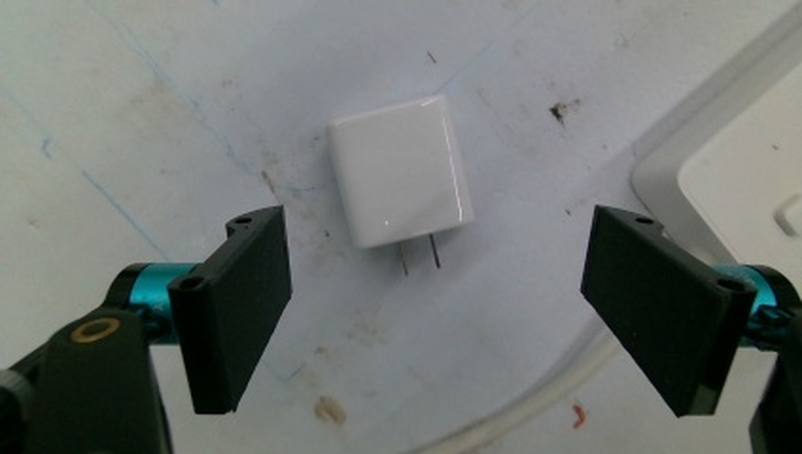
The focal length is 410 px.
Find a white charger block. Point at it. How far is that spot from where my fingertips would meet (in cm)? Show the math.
Where the fingertips would meet: pixel (437, 234), depth: about 11.2 cm
White charger block: pixel (396, 157), depth: about 14.9 cm
Ahead = object depth - fingertip depth = 14.9 - 11.2 = 3.7 cm
Right of the fingertips: about -1.2 cm
Down from the fingertips: about -2.7 cm
Straight-line distance = sqrt(ahead^2 + right^2 + down^2) = sqrt(3.7^2 + (-1.2)^2 + (-2.7)^2) = 4.7 cm
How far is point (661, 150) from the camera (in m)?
0.170
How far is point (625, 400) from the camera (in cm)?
18.5
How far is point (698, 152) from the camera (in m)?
0.147
